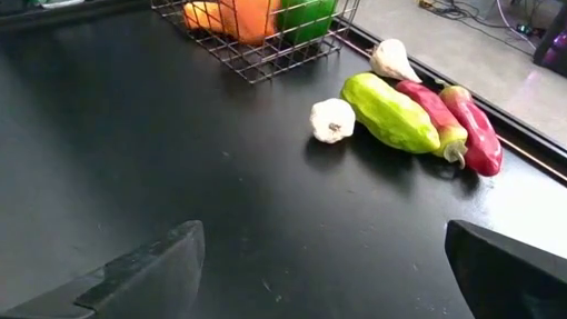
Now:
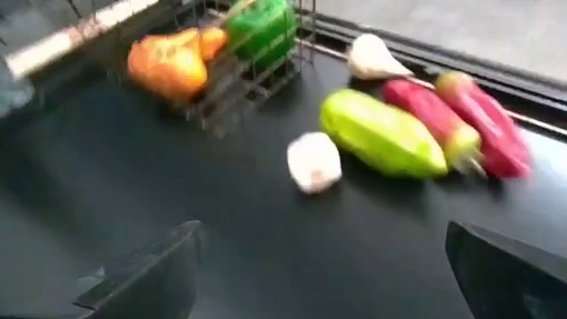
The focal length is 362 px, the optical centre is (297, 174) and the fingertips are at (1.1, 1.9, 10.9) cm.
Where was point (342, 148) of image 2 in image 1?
[357, 116]
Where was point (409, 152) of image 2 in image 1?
[413, 130]
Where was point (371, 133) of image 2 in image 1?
[386, 109]
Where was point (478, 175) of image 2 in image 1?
[459, 164]
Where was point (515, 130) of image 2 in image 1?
[494, 139]
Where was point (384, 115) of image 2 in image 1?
[399, 98]
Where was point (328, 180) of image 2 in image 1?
[341, 135]
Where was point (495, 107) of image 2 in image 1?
[483, 118]
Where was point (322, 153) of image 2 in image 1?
[343, 113]
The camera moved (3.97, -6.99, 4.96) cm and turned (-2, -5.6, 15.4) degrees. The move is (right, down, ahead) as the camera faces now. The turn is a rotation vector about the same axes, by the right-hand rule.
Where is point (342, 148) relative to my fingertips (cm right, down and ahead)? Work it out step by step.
Same point in image 1: (357, 116)
Lens distortion: small
Without the rotation = (357, 116) rotated by (2, 5.6, -15.4) degrees = (374, 83)
Shift in y = 83 - 148 = -65 px
Pixels from centre = 83 - 174 = -91 px
Depth = (focal length · move down - pixels from centre · move ahead) / shift = (362 · (-6.99) - (-91) · 4.96) / (-65) = (-2530.38 - (-451.36)) / (-65) = -2079.02 / (-65) = 32.0 cm
Right of the camera = (x - centre x) · depth / focal length = (342 - 297) · 32.0 / 362 = 4.0 cm
Down from the camera = (y - centre y) · depth / focal length = (148 - 174) · 32.0 / 362 = -2.3 cm
From the fingertips = (right, down, depth) - fingertips = (4.0, -2.3, 32.0) - (1.1, 1.9, 10.9) = (2.9, -4.2, 21.1) cm
Between the fingers? no
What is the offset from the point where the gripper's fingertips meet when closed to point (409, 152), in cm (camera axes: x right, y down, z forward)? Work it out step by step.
Same point in image 1: (413, 130)
Lens distortion: small
Without the rotation = (413, 130) rotated by (2, 5.6, -15.4) degrees = (435, 80)
Shift in y = 80 - 152 = -72 px
Pixels from centre = 80 - 174 = -94 px
Depth = (focal length · move down - pixels from centre · move ahead) / shift = (362 · (-6.99) - (-94) · 4.96) / (-72) = (-2530.38 - (-466.24)) / (-72) = -2064.14 / (-72) = 28.7 cm
Right of the camera = (x - centre x) · depth / focal length = (409 - 297) · 28.7 / 362 = 8.9 cm
Down from the camera = (y - centre y) · depth / focal length = (152 - 174) · 28.7 / 362 = -1.7 cm
From the fingertips = (right, down, depth) - fingertips = (8.9, -1.7, 28.7) - (1.1, 1.9, 10.9) = (7.8, -3.6, 17.8) cm
Between the fingers? no
